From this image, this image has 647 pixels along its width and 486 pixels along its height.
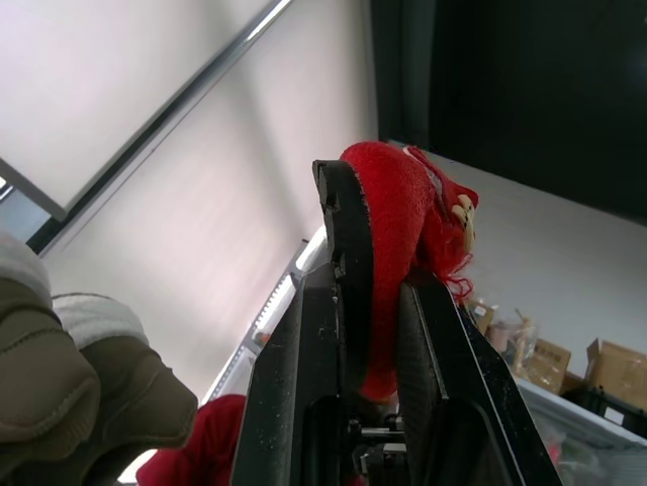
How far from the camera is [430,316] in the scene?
0.072 meters

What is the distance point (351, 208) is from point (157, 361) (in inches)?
8.18

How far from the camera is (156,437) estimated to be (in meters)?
0.208

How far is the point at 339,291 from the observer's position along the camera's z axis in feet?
0.260

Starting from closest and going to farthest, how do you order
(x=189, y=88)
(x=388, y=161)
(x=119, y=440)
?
(x=388, y=161) → (x=119, y=440) → (x=189, y=88)

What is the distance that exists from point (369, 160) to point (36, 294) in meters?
0.165

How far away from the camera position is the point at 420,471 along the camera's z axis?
0.070 meters

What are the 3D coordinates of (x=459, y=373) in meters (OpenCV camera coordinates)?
(0.021, 0.020, 0.063)

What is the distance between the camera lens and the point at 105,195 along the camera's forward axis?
1052 millimetres

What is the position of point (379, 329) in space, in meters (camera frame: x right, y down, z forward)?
(0.012, 0.018, 0.086)

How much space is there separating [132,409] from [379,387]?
6.83 inches

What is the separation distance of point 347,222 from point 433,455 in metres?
0.046

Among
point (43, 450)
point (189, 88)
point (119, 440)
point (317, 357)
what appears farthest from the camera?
point (189, 88)

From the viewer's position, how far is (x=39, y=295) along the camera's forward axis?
0.176 m

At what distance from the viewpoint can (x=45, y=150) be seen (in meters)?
0.892

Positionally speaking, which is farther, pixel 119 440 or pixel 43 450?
pixel 119 440

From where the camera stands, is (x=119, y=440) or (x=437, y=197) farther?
(x=119, y=440)

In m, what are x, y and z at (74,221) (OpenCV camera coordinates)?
(-0.641, -0.056, 1.009)

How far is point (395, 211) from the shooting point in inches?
3.36

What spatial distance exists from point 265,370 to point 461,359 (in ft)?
0.105

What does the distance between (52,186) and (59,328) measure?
0.964m

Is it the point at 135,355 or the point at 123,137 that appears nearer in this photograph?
the point at 135,355

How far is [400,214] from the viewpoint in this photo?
0.085 m
